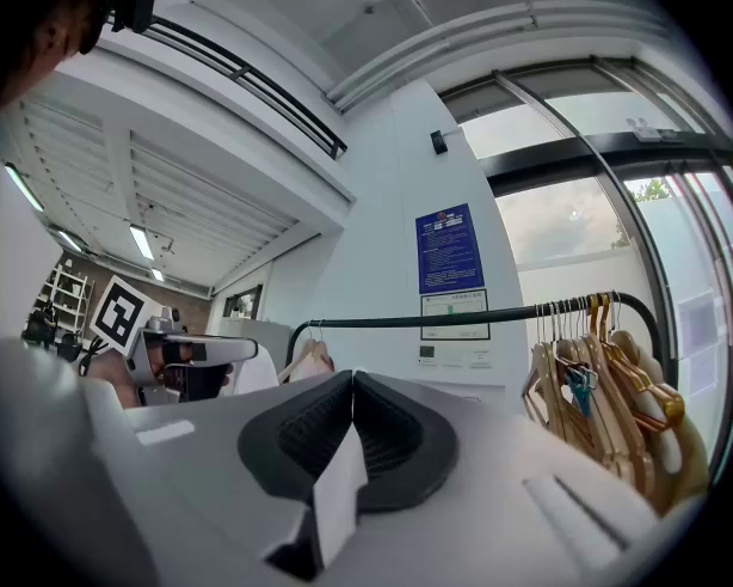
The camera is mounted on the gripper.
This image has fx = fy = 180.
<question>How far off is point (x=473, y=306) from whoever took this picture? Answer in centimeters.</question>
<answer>around 70.6 centimeters</answer>
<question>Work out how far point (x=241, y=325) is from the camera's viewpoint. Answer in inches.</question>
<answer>around 45.0 inches</answer>
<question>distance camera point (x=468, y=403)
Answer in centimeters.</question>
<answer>around 6.9 centimeters</answer>
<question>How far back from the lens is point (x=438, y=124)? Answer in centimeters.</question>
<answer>around 105.3 centimeters</answer>
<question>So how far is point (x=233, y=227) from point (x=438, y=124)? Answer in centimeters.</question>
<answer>around 238.7 centimeters</answer>
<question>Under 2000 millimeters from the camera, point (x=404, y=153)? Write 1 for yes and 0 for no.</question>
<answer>1</answer>
